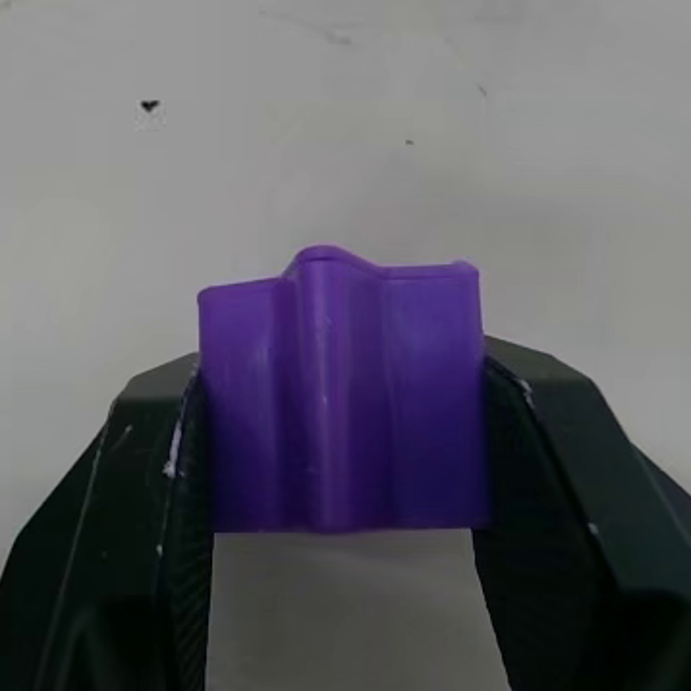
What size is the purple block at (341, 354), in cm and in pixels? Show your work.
Real size ≈ 2.9 cm
Edge pixels: (339, 247), (346, 531)
Apparent size = √((346 - 339)² + (531 - 247)²) = 284 px
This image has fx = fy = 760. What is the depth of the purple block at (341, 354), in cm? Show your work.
Depth = focal length · real size / apparent size = 760 · 2.9 / 284 = 7.8 cm
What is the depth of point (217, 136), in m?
0.121
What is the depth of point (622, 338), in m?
0.110
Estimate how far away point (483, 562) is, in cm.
8.3
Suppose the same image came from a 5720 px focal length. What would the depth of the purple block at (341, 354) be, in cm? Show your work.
Depth = focal length · real size / apparent size = 5720 · 2.9 / 284 = 58.4 cm
